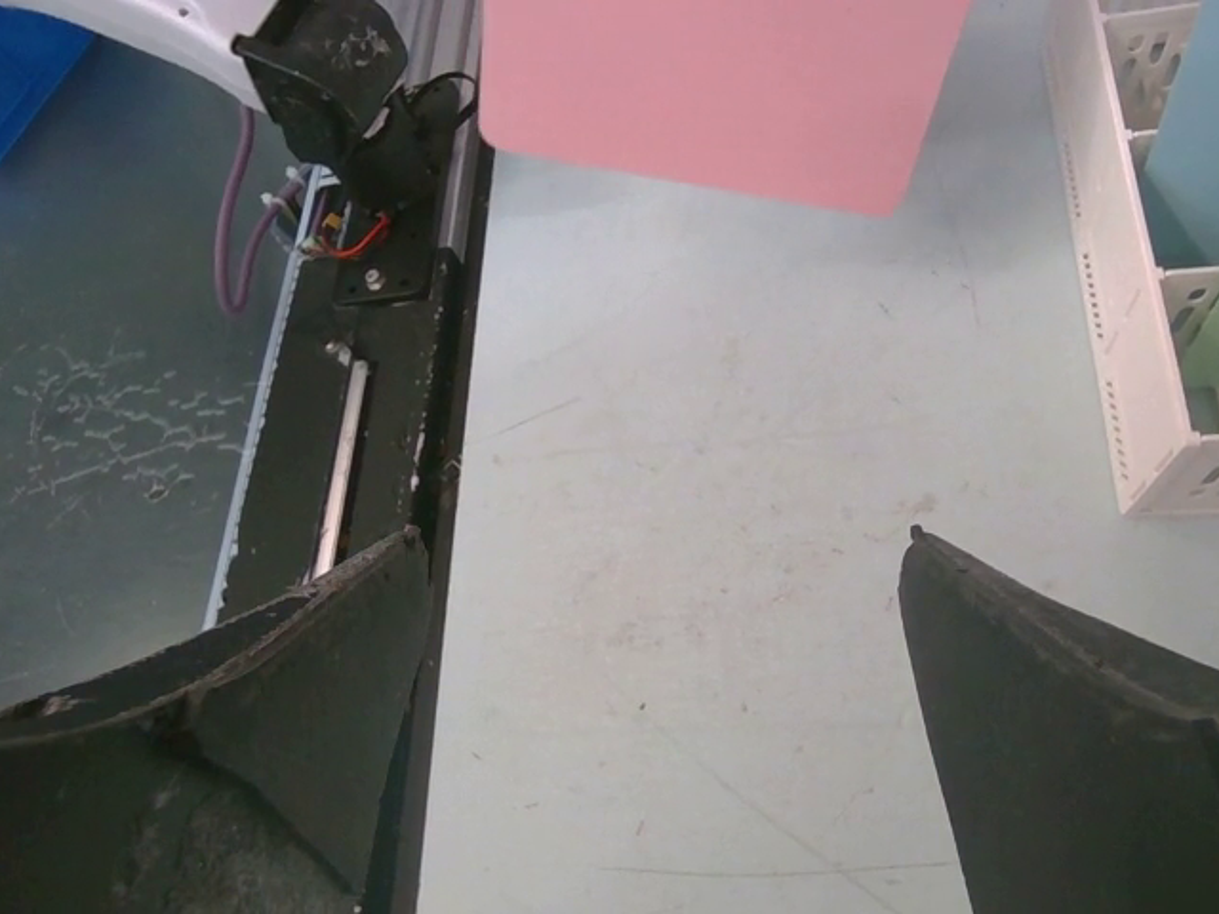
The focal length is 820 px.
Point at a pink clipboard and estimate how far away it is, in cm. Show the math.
Position in the image: (757, 96)
Opposite edges: (480, 107), (934, 107)
Size in pixels = 934 - 480 = 454 px
Real size ≈ 22.3 cm
Depth = focal length · real size / size in pixels = 820 · 22.3 / 454 = 40.3 cm
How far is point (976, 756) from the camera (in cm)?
11.2
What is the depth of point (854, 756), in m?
0.390
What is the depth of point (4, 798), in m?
0.054
